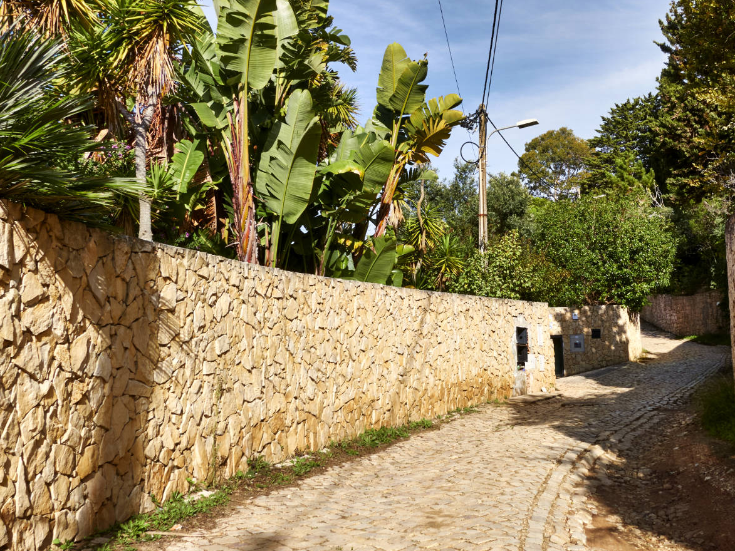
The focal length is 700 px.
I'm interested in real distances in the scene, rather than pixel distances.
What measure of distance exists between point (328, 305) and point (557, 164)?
4862 cm

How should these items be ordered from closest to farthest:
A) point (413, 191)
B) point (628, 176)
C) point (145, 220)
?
1. point (145, 220)
2. point (413, 191)
3. point (628, 176)

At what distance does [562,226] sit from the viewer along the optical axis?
26621mm

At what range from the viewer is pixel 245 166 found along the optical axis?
10357 mm

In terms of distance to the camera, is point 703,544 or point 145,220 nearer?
point 703,544

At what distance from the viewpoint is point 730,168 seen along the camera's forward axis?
954 centimetres

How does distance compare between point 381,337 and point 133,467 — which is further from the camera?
point 381,337

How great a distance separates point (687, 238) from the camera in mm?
31384

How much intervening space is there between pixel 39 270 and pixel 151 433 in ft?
6.59

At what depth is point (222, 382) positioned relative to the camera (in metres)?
7.67

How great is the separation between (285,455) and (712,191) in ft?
59.1

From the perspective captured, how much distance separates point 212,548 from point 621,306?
23.1 metres

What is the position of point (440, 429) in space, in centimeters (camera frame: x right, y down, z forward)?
(133, 275, 1267)

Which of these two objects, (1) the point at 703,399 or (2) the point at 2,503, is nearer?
(2) the point at 2,503

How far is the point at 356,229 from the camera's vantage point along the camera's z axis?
13441 mm

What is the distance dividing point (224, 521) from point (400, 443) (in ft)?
16.0

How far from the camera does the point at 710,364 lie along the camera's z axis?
70.1ft

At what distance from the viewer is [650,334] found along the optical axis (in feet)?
116

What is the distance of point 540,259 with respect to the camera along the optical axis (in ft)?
81.7

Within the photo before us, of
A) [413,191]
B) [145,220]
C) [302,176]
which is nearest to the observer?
[145,220]

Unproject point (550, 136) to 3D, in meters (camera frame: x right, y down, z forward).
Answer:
(14.83, -11.24, 54.83)

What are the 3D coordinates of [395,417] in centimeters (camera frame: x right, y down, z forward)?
(50, 239, 1208)

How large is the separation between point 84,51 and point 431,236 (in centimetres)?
1284
